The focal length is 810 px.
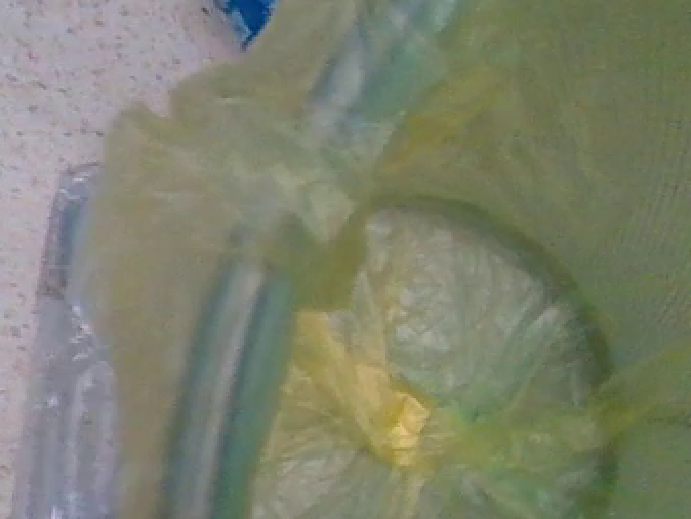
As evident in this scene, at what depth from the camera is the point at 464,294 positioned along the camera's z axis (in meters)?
0.404

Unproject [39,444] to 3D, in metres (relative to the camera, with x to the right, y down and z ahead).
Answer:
(-0.118, 0.072, 0.298)

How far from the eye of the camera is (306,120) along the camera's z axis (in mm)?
90

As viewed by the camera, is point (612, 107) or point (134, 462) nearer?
point (134, 462)

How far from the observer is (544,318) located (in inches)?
16.20

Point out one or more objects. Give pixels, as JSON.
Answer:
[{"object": "clear bottle", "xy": [60, 403]}, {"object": "bin", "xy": [552, 13]}]

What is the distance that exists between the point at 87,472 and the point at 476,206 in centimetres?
21.0

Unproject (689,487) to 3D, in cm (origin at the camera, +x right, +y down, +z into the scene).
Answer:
(14.4, 9.6, 35.2)

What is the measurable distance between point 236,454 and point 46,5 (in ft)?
1.087

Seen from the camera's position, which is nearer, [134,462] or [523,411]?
[134,462]

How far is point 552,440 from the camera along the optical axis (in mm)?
405

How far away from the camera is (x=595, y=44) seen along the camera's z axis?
0.713 feet

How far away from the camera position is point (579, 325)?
40.8 cm

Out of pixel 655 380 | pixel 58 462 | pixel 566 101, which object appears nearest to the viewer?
pixel 566 101

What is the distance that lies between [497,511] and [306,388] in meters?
0.113

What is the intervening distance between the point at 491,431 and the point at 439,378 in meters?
0.037

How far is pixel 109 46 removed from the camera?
0.367 metres

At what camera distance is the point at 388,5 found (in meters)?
0.093
